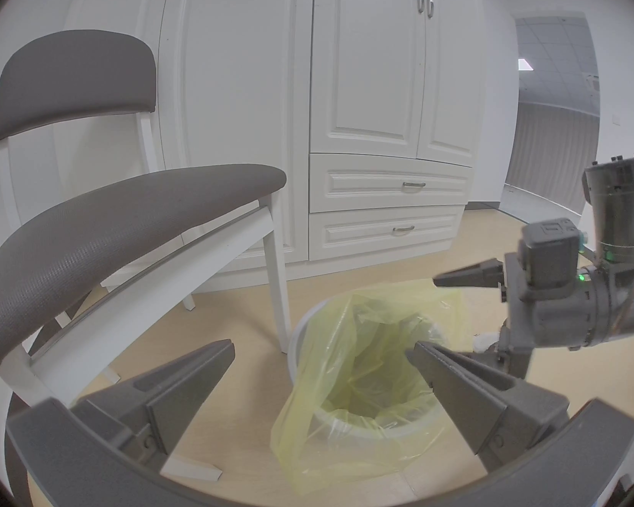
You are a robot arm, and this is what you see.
Prompt: Could you figure out which of pixel 202,186 and pixel 256,71 is farther away? Answer in JSON.
Response: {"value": "pixel 256,71"}

Prompt: Could you figure out which of pixel 241,351 and pixel 429,229 is farther away? Answer in JSON.
Response: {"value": "pixel 429,229"}

Prompt: Could you figure out which of pixel 170,304 and pixel 171,330 is farther away? Answer in JSON.
Response: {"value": "pixel 171,330"}

Prompt: Depth to pixel 445,216, please. Use centimeters. Answer in JSON.
Response: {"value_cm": 81.3}

